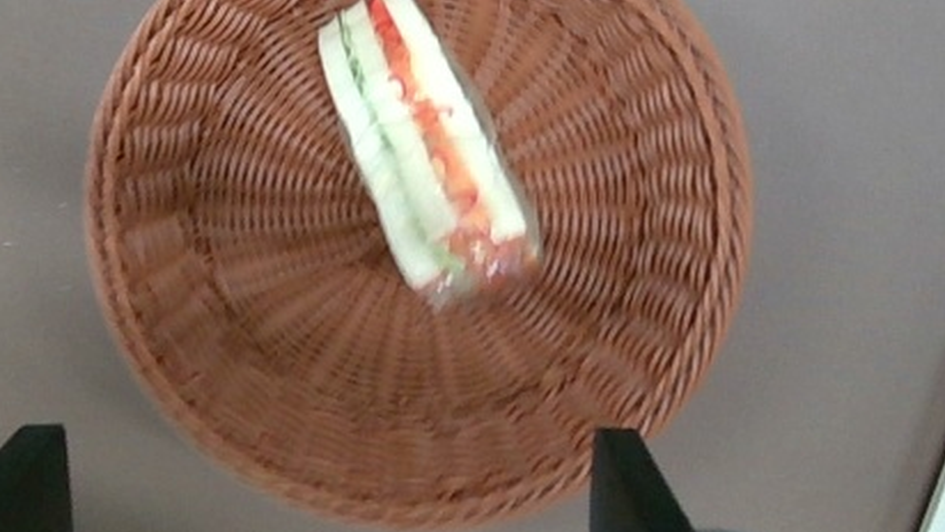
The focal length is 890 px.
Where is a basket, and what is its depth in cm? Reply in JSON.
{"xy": [262, 310], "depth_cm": 44.3}
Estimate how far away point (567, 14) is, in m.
0.413
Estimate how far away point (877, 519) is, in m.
0.461
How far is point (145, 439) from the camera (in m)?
0.465
